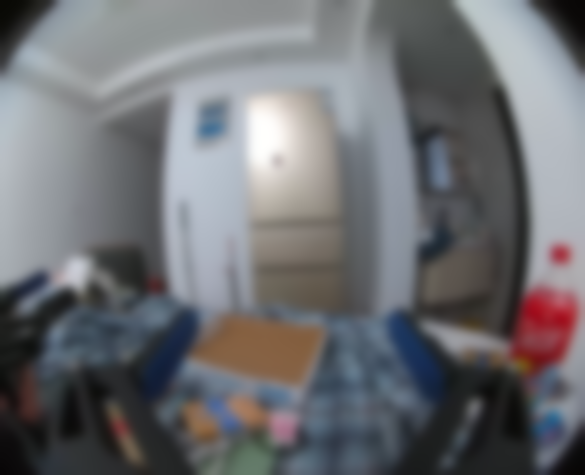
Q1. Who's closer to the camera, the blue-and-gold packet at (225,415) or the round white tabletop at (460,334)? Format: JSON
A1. {"result": "blue-and-gold packet"}

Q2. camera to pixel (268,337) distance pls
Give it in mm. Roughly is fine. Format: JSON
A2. {"result_mm": 437}

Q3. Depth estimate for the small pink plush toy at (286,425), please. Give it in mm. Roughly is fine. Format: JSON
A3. {"result_mm": 185}

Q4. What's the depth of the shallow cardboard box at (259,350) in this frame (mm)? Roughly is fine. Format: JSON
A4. {"result_mm": 385}

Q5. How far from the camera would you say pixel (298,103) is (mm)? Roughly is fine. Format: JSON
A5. {"result_mm": 1143}

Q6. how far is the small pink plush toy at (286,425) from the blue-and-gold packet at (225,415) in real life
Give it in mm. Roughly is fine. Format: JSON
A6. {"result_mm": 67}

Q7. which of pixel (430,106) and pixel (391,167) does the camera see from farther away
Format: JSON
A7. {"result": "pixel (430,106)"}

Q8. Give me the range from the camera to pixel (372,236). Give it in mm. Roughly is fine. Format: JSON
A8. {"result_mm": 1496}

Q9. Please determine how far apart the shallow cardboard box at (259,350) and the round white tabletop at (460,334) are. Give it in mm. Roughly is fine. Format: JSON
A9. {"result_mm": 426}

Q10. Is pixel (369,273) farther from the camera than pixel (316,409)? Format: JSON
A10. {"result": true}

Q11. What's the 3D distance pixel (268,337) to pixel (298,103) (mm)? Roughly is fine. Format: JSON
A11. {"result_mm": 1245}

